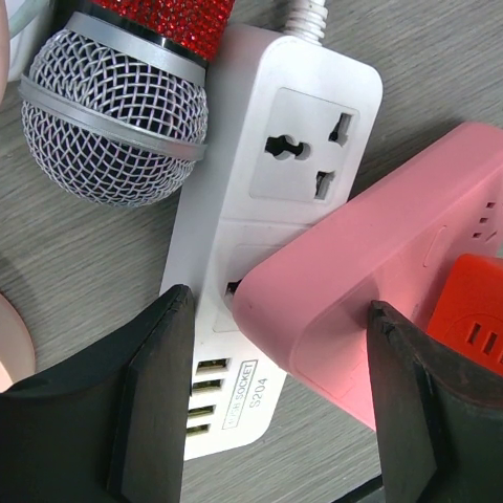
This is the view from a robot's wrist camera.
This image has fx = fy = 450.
Reading this image like a line of Arabic text, which would you reach first, the white power strip @ (293, 93) or the red glitter microphone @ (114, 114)?
The white power strip

Scanning the image like a line of Arabic text, which would you come to first, the white power strip @ (293, 93) or the pink power strip @ (379, 250)?
The pink power strip

Hit the red glitter microphone from its left side, as seen in the image: would it move toward the picture's middle?
Yes

Seen through the back of a slide of this image, which side holds the pink power strip @ (379, 250), right or left?
Left

